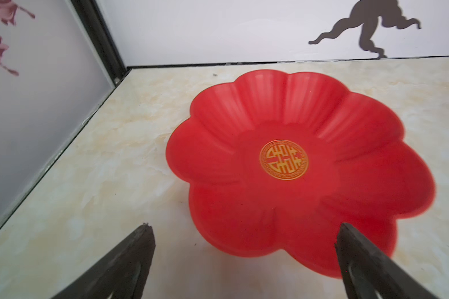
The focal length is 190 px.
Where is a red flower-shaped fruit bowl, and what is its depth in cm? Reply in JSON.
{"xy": [292, 156], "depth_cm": 24.7}
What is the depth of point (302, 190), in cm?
21.3
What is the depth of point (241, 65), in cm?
41.8
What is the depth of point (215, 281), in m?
0.156
